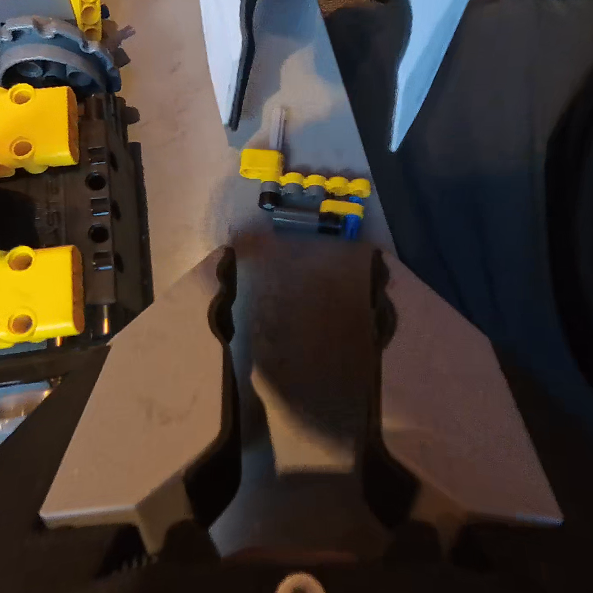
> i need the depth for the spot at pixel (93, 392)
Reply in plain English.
8.2 cm, roughly.
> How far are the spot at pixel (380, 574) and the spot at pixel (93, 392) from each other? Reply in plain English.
I get 5.8 cm.
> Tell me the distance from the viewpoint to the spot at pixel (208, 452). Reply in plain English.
It's 7.1 cm away.
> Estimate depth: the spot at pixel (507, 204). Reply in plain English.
Approximately 26.7 cm.
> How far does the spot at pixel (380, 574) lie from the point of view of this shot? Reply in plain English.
About 5.2 cm from the camera.
